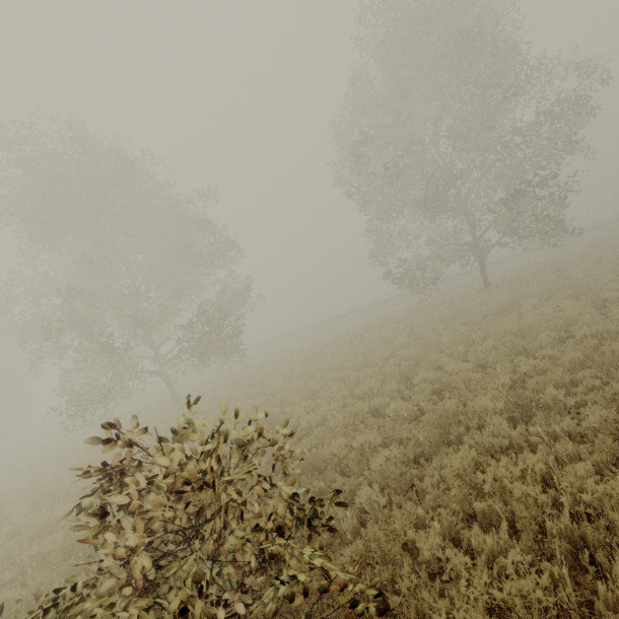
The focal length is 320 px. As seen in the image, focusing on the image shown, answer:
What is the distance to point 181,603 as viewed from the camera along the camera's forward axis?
99.4 inches

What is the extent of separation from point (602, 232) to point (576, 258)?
1616 centimetres

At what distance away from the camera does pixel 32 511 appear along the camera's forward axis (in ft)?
37.2

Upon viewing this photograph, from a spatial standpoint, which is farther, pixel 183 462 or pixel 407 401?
pixel 407 401

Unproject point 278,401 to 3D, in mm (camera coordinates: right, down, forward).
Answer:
(-1224, 3660, 12992)

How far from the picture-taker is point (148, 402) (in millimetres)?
25679

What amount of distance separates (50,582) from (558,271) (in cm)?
2284

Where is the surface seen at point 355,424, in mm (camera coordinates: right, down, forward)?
(1214, 3017, 8522)

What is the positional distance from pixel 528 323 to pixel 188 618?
41.0 feet

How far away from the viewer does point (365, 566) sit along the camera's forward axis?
4298 millimetres

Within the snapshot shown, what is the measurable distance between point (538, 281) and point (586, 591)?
18242 millimetres

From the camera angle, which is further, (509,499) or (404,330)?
(404,330)

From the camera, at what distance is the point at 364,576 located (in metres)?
4.15

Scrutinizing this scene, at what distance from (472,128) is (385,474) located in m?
18.5

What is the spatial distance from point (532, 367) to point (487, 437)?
12.2 feet

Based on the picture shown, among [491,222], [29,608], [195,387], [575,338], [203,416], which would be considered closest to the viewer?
[29,608]

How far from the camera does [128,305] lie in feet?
59.7

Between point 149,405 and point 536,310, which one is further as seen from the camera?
point 149,405

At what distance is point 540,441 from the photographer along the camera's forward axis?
5.49 m

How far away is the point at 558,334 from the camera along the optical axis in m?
9.79

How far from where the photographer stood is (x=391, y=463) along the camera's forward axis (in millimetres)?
6133

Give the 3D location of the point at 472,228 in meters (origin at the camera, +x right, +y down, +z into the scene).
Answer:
(10.81, -5.34, 21.33)

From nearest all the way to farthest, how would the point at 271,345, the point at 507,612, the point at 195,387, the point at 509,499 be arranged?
the point at 507,612 → the point at 509,499 → the point at 195,387 → the point at 271,345
